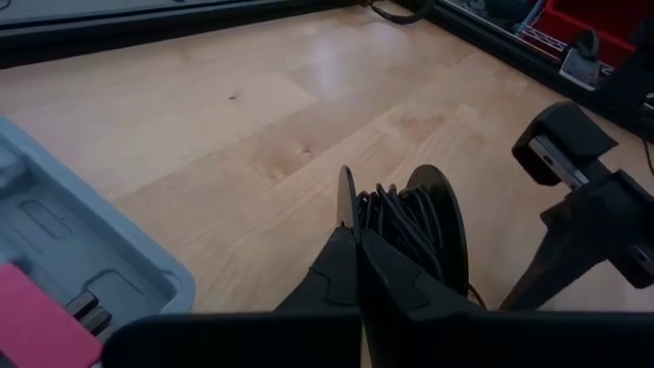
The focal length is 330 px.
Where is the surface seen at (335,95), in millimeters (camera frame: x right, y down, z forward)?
(6, -80, 292)

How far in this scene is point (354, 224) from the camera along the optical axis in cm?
10.3

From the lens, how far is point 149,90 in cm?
22.7

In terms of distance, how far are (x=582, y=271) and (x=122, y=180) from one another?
0.238 m

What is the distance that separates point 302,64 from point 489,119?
20.4cm

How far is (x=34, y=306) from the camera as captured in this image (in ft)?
0.355

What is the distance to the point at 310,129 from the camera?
24.9 centimetres

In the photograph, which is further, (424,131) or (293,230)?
(424,131)

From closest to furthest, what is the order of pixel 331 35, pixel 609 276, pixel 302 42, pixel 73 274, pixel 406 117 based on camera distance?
pixel 73 274 < pixel 609 276 < pixel 406 117 < pixel 302 42 < pixel 331 35

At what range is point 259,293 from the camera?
15.3cm

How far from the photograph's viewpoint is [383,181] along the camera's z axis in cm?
23.3

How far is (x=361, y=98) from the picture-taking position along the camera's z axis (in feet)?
0.989

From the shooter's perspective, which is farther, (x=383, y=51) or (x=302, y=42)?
(x=383, y=51)

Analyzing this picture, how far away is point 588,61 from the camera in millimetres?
518

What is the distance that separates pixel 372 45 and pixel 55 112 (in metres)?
0.318

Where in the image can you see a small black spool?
[410, 225]

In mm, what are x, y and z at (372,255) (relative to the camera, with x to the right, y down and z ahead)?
(11, 17, 85)

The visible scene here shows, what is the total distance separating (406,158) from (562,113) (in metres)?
0.109
